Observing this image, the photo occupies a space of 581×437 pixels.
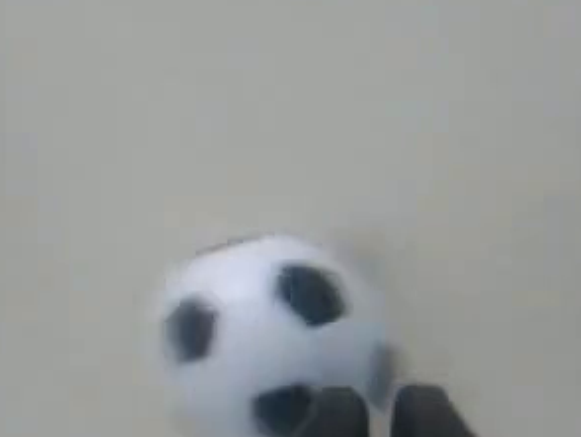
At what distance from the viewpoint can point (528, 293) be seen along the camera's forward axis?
6.01 inches

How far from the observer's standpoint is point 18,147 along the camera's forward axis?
21.5 centimetres

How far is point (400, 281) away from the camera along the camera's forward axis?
167 mm

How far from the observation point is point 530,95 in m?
0.144

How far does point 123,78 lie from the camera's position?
0.192 meters

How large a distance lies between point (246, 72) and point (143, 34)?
0.024m

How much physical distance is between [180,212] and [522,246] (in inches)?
2.82

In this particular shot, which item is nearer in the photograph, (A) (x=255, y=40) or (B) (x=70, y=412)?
(A) (x=255, y=40)

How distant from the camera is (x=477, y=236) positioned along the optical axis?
156 mm

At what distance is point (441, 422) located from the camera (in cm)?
10.3

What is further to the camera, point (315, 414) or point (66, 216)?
point (66, 216)

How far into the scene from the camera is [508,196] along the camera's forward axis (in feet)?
0.494

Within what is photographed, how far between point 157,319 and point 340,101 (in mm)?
68

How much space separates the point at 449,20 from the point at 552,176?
2.9cm

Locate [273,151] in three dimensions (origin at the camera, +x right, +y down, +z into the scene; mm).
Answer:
(-3, -12, 176)

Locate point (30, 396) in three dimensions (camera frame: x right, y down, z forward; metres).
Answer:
(-0.061, 0.042, 0.238)

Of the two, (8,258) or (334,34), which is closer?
(334,34)
